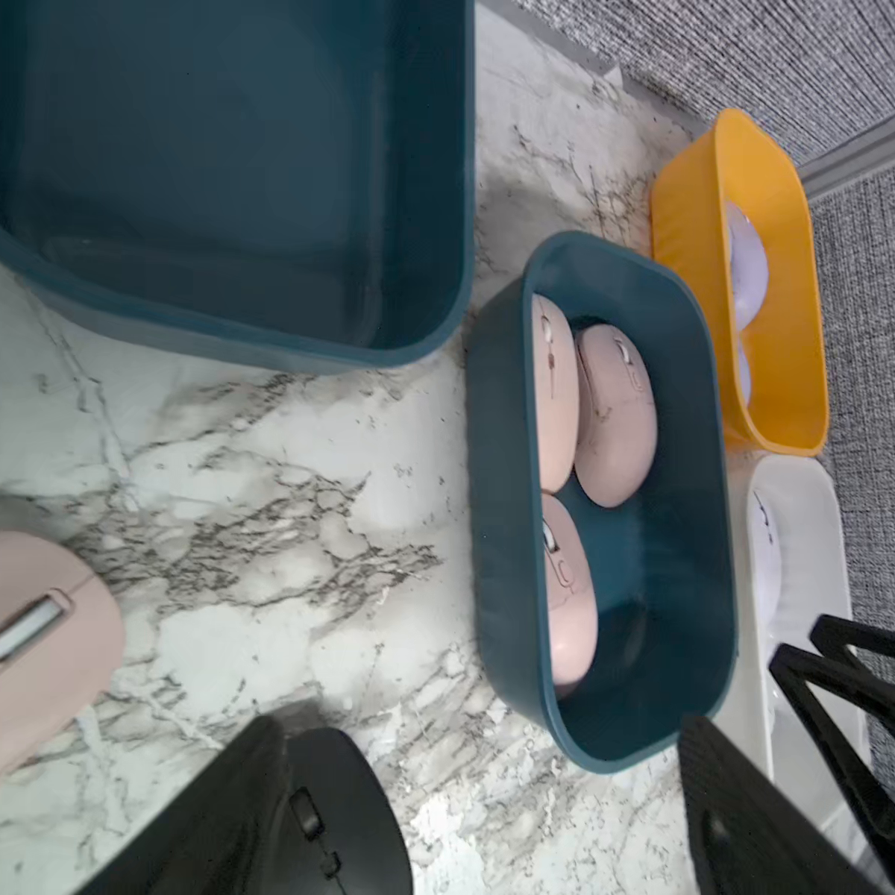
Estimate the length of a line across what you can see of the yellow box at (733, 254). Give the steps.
True span: about 21.6 cm
Opposite edges: (719, 115), (754, 448)
Span in the image = sqrt((754 - 719)^2 + (448 - 115)^2) = 335 px
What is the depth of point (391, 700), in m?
0.23
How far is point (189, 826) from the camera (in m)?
0.07
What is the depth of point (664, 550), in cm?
32.1
